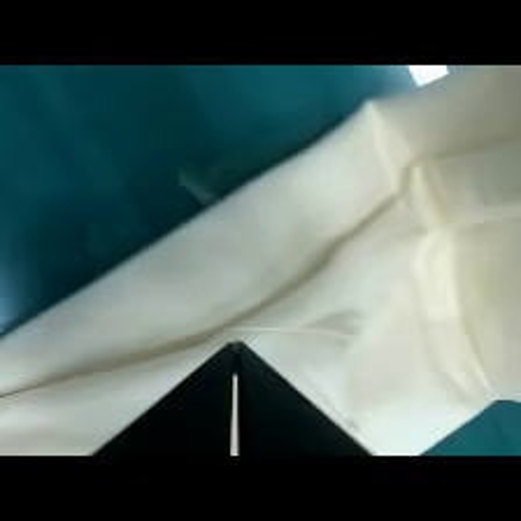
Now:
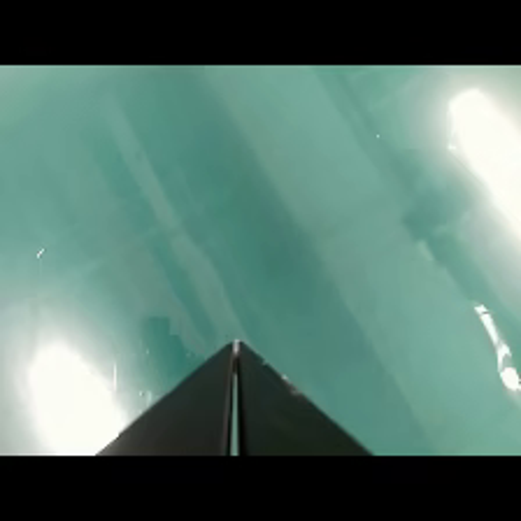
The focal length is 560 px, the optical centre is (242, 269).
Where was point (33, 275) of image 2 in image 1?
out of view
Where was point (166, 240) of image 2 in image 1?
out of view
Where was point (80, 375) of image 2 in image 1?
out of view
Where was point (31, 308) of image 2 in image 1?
out of view
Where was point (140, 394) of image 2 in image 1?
out of view
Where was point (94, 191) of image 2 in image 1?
out of view
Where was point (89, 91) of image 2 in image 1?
out of view
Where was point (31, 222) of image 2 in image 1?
out of view
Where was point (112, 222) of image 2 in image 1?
out of view
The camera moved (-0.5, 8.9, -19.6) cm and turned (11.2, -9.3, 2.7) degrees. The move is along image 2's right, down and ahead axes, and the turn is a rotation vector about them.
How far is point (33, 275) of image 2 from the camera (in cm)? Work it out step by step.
In image 1: out of view, so can't triangulate
Depth by eye ≈ 40.5 cm
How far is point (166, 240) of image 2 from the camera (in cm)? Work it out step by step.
In image 1: out of view, so can't triangulate
Depth by eye ≈ 41.1 cm
